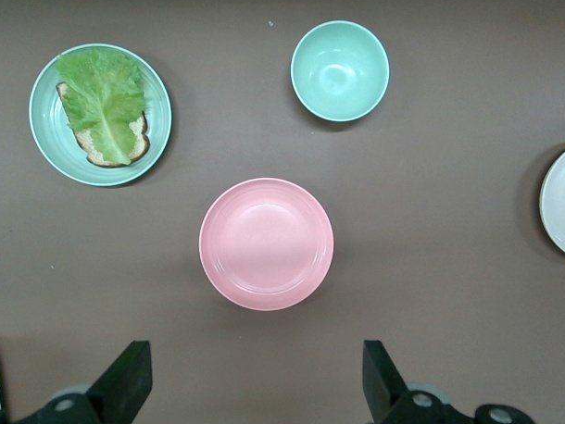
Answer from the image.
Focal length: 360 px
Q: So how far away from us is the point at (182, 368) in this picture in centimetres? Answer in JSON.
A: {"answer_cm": 56.1}
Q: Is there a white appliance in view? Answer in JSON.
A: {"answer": false}
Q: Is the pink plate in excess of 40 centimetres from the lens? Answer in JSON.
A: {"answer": true}
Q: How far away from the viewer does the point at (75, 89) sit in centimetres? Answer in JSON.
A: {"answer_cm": 49.8}
